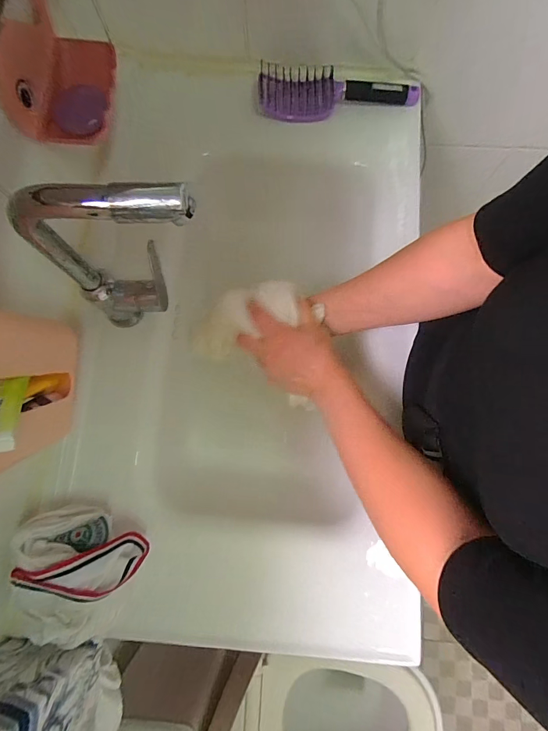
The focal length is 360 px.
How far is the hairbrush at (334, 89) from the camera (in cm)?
54.4
